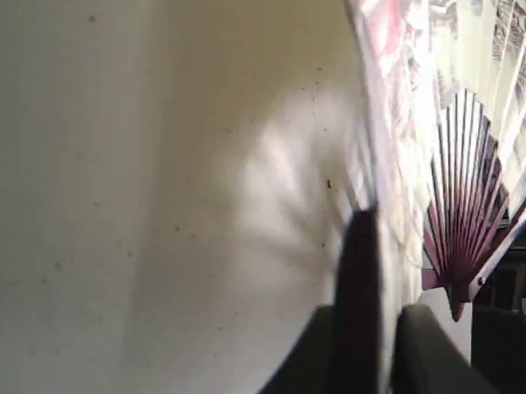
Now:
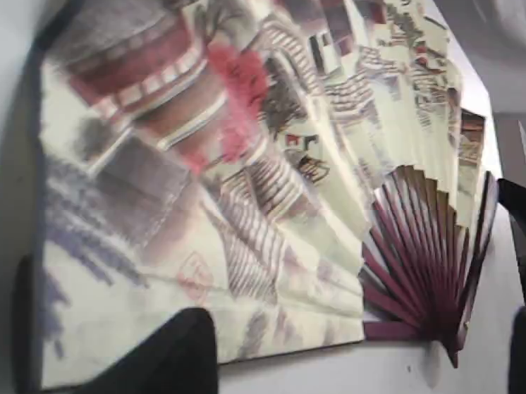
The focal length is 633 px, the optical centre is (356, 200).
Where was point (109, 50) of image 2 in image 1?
out of view
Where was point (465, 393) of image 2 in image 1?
hidden
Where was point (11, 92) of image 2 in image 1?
out of view
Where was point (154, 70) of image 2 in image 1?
out of view
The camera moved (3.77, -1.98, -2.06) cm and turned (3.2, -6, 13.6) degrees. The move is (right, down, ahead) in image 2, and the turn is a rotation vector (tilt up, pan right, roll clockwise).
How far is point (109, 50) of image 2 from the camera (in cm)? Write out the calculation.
In image 1: out of view, so can't triangulate
Estimated depth ~ 20.0 cm
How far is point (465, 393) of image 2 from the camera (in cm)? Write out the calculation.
In image 1: hidden, so can't triangulate
Estimated depth ~ 47.6 cm
